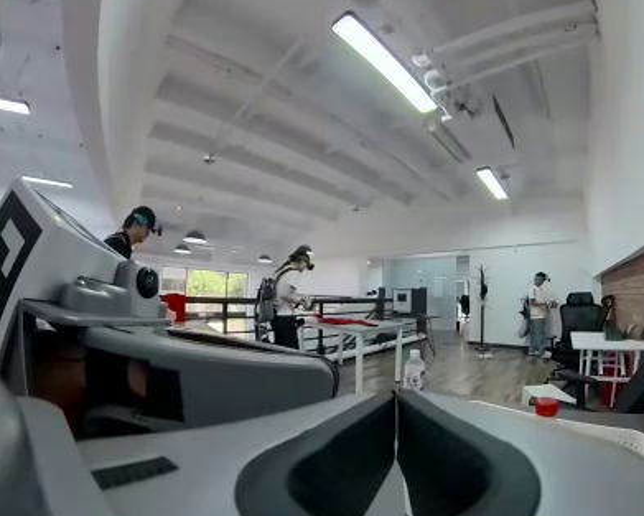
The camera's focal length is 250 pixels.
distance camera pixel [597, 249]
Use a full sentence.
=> The distance between the camera and pixel [597, 249] comes out to 7 ft.
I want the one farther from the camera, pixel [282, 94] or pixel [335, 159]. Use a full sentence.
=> Between pixel [282, 94] and pixel [335, 159], the one lying at greater depth is pixel [335, 159].
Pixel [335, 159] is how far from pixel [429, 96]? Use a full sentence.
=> Pixel [429, 96] and pixel [335, 159] sit about 9 ft from each other.
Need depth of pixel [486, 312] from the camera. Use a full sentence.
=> Pixel [486, 312] appears at a camera distance of 14 ft.
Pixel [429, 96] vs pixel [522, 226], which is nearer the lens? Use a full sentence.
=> In the depth comparison of pixel [429, 96] and pixel [522, 226], the closer one is pixel [429, 96].
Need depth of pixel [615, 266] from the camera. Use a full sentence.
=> Judging by eye, pixel [615, 266] is 5 ft from the camera.
